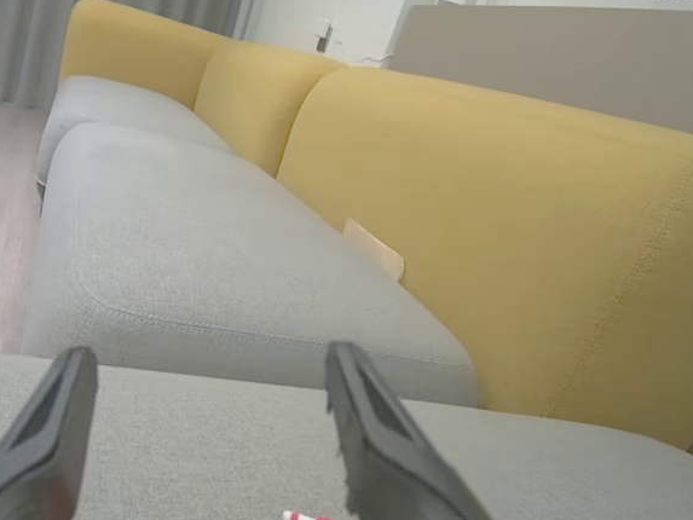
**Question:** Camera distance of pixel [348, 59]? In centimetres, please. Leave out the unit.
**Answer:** 217.3

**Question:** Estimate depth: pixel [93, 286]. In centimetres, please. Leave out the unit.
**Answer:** 60.9

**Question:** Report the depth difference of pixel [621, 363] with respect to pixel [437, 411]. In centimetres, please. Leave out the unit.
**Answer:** 24.6

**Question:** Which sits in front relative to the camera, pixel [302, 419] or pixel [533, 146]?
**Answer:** pixel [302, 419]

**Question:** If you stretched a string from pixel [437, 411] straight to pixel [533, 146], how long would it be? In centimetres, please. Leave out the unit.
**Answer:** 52.2

